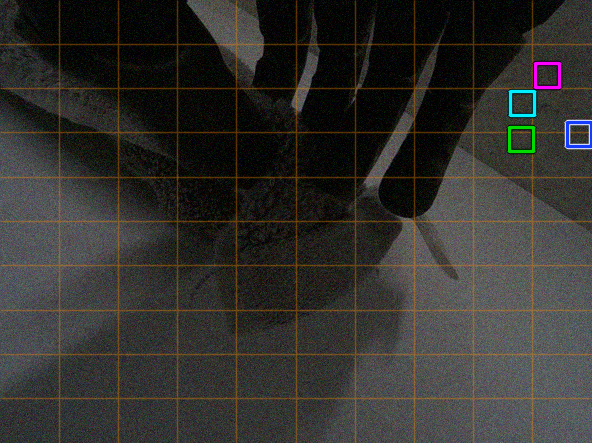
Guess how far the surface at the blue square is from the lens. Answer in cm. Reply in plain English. The distance between the lens and the surface at the blue square is 50.0 cm.
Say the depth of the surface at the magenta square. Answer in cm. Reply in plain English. The camera sees the surface at the magenta square at a depth of 49.6 cm.
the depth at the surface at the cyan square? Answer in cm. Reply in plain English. The surface at the cyan square is at a depth of 52.0 cm.
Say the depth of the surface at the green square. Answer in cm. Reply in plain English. Judging by eye, the surface at the green square is 53.5 cm from the camera.
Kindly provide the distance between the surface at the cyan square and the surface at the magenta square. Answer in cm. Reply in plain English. The Euclidean distance from the surface at the cyan square to the surface at the magenta square measures 4.4 cm.
